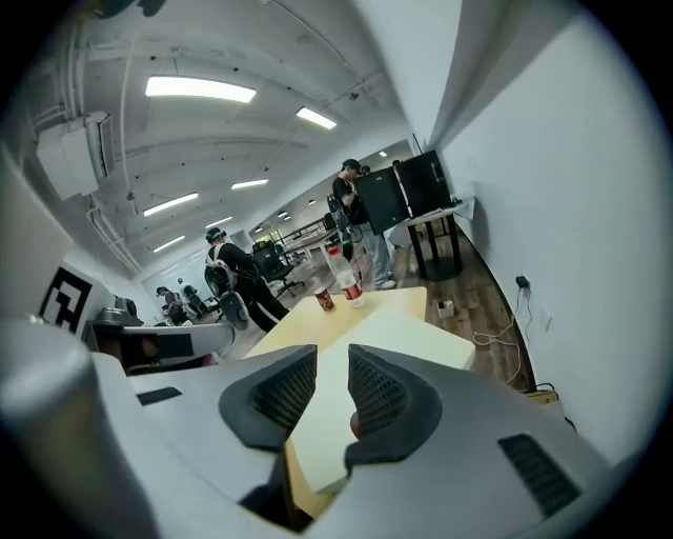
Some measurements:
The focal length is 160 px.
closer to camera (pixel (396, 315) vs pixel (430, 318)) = pixel (396, 315)
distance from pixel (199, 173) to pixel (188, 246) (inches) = 102.8
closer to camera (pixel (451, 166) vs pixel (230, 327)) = pixel (230, 327)
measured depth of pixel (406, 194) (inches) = 47.0
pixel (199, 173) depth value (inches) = 112.6
